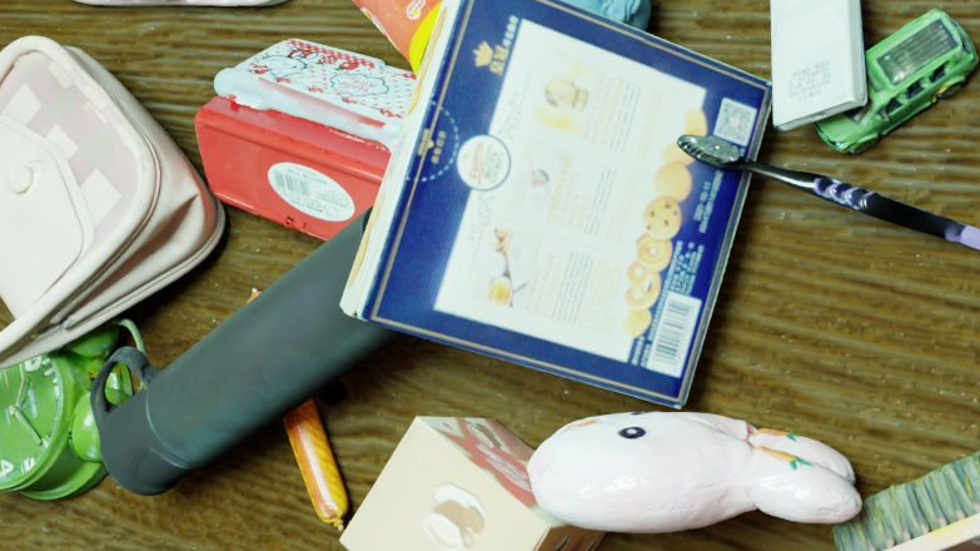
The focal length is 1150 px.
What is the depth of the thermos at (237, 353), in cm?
65.9
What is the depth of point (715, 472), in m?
0.532
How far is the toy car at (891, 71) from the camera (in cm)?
60.0
